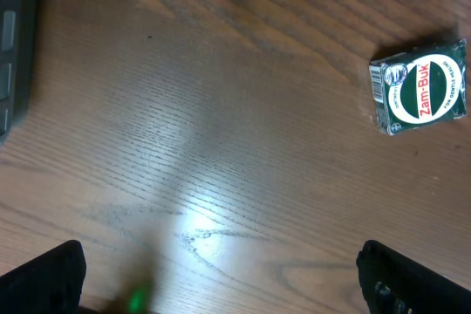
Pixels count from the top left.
The gripper is lined up with the small barcode once it moves 5.2 inches to the right and 1.4 inches up.
Along the tool axis, the small barcode sits beyond the tool tip by 6.8 inches.
